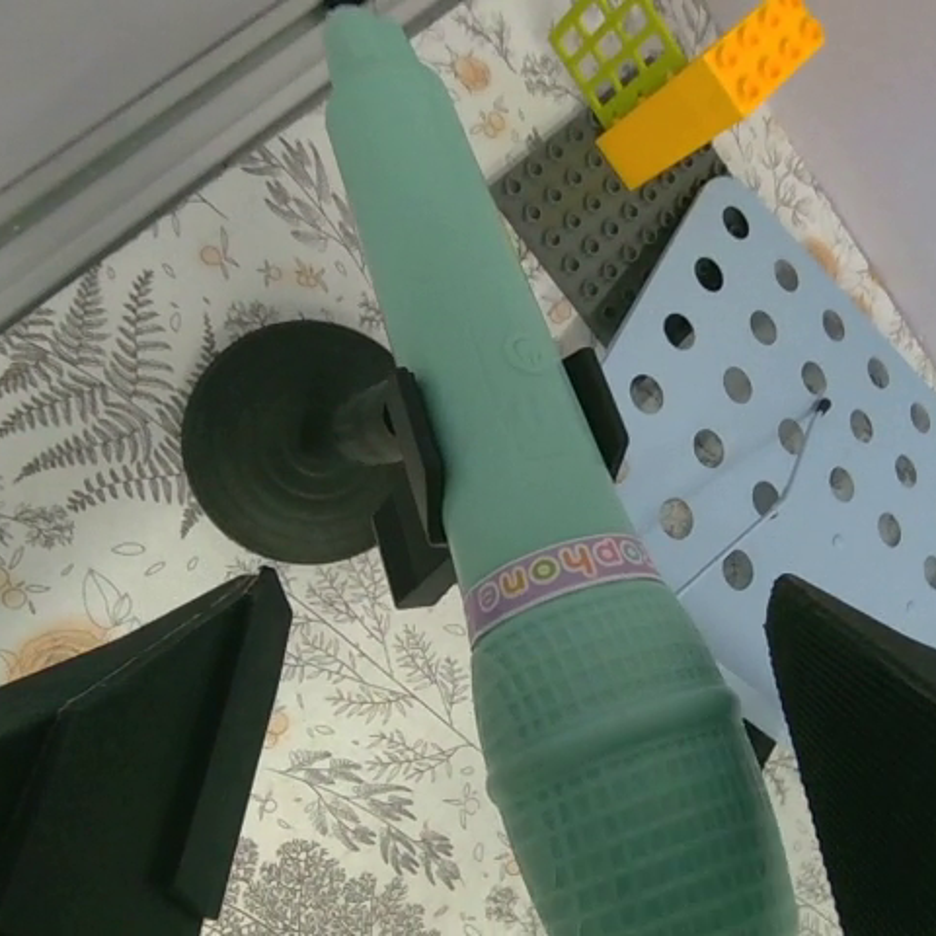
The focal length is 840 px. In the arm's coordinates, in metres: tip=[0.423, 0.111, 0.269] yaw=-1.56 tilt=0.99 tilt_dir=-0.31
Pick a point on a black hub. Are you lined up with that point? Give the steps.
Black hub: pixel (289, 496)
Where the gripper would land if lowered vertically: (520, 582)
Error right in the picture ≈ 0.000 m
Error up in the picture ≈ 0.019 m
Picture right, in the arm's axes = (cos(yaw), sin(yaw)) = (cos(-1.56), sin(-1.56)) = (0.011, -1.000)
Picture up, in the arm's axes = (-sin(yaw), cos(yaw)) = (1.000, 0.011)
Move = error right × picture right + error up × picture up = 0.000 × (0.011, -1.000) + 0.019 × (1.000, 0.011) = (0.019, 0.000) m
Goal = tip + move = (0.423, 0.111) + (0.019, 0.000) = (0.442, 0.111) m
Distance to move = √(0.019² + 0.000²) = 0.019 m
Lined up (within 0.02 m)? 0.019 < 0.02, so yes
